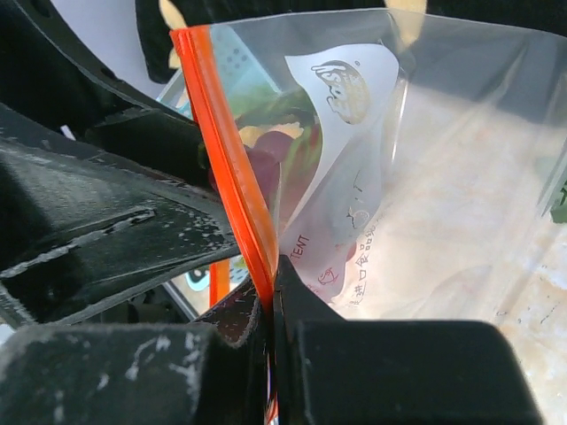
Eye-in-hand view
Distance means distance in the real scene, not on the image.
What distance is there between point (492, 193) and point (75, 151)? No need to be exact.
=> Estimated: 12 inches.
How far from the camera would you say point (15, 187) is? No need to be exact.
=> I'd estimate 4 inches.
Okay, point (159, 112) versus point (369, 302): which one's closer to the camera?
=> It looks like point (159, 112) is nearer.
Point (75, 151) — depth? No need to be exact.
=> Somewhere near 4 inches.
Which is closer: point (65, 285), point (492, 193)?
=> Pretty sure it's point (65, 285).
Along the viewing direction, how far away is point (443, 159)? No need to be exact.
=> That's 13 inches.
